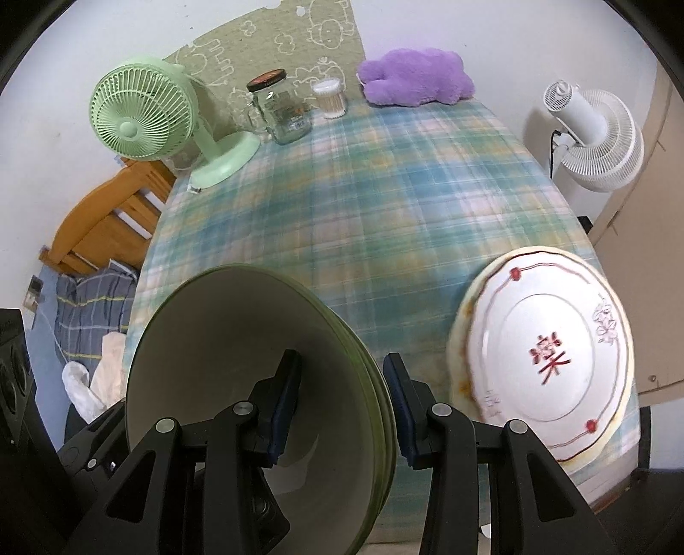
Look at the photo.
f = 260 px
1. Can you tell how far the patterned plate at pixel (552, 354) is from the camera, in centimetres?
~16.8 cm
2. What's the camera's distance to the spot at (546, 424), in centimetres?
~14.6 cm
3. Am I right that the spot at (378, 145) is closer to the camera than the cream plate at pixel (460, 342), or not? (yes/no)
No
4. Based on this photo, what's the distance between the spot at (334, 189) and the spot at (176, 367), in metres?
~0.300 m
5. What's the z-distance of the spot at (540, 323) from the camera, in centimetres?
~18.1 cm
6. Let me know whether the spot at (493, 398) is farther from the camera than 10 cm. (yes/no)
Yes
